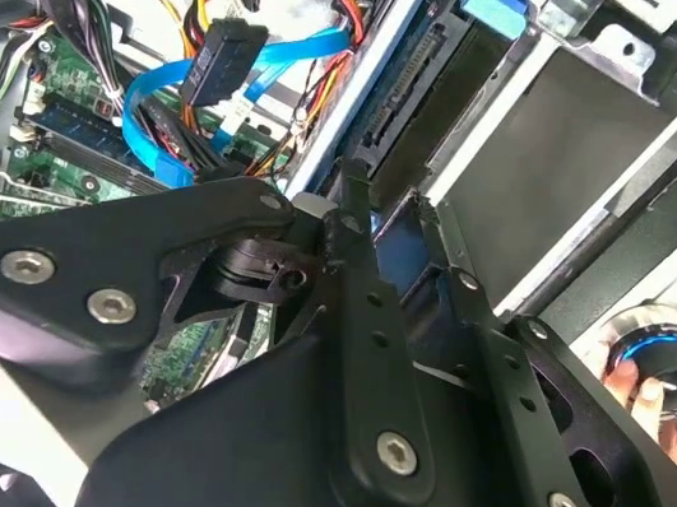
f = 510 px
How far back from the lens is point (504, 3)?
Approx. 4.8 in.

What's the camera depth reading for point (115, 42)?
Approx. 11.0 in.

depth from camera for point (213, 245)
Approx. 3.7 in.

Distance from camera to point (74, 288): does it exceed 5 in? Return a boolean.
False

